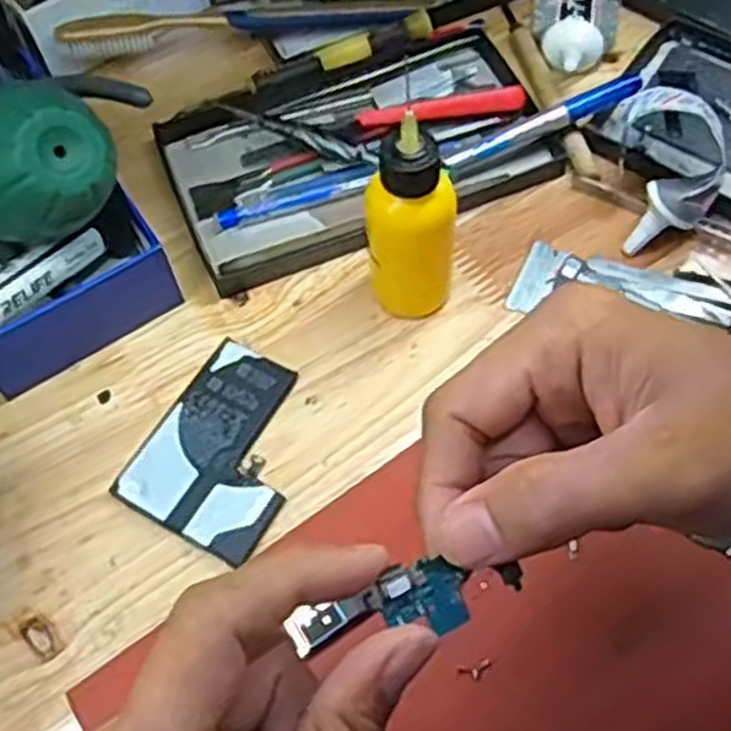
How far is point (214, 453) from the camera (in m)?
0.348
